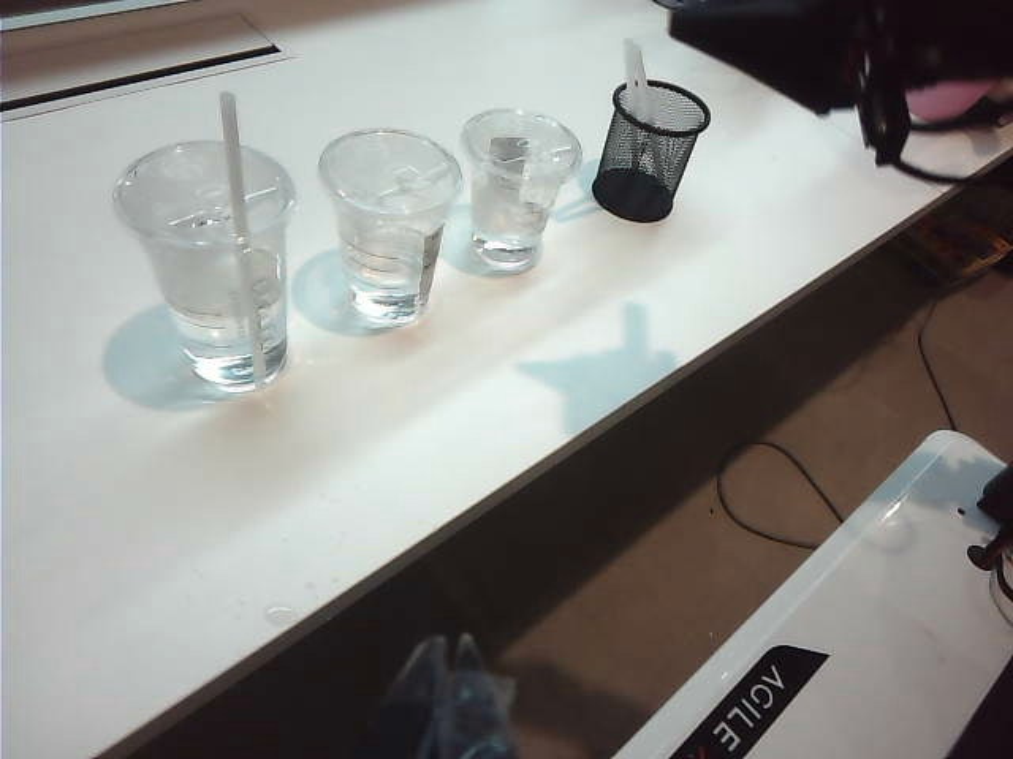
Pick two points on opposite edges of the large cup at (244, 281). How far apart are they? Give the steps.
Actual size: about 15.8 cm
Opposite edges: (180, 144), (282, 362)
Size in the image = sqrt((282 - 180)^2 + (362 - 144)^2) = 241 px
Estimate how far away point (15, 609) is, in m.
0.393
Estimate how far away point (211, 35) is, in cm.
79.2
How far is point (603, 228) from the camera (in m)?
0.693
